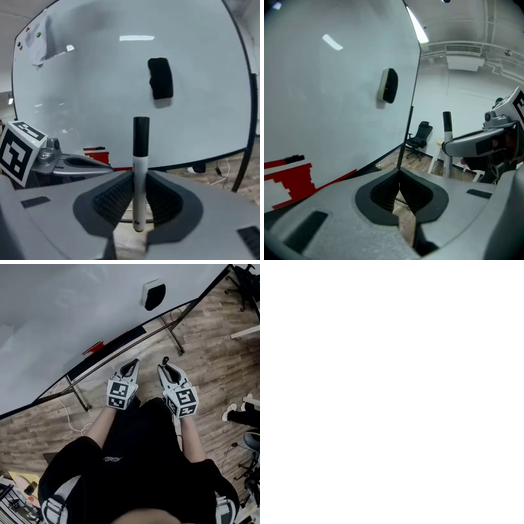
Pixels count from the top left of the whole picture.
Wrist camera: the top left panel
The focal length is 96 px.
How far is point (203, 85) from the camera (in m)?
0.268
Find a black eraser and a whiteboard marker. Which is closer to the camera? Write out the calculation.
Black eraser: pixel (159, 78), depth ≈ 24.3 cm
Whiteboard marker: pixel (140, 180), depth ≈ 10.1 cm
Compare the depths: 10.1 < 24.3
Answer: whiteboard marker
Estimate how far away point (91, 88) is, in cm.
29.4
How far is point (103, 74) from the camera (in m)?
0.281
